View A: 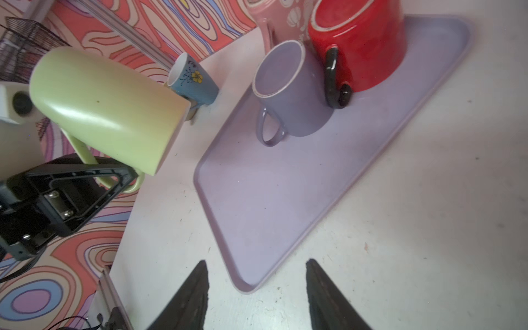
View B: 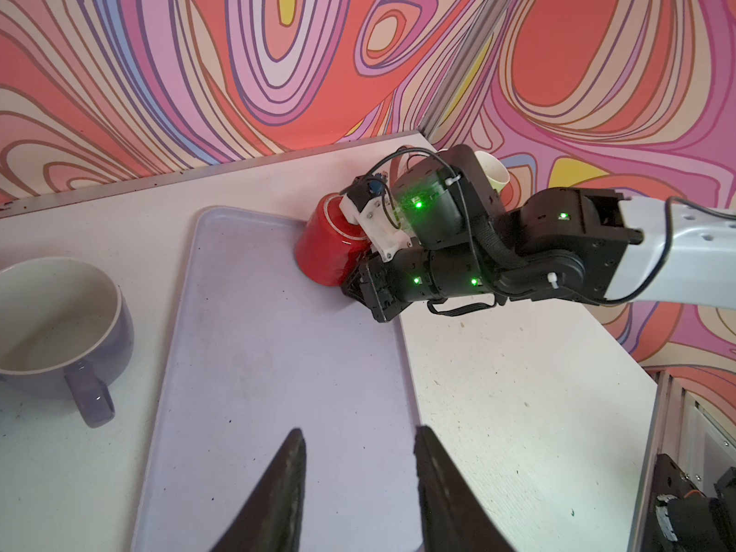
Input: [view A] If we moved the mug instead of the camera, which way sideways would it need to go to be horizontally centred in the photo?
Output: right
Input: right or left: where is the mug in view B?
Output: left
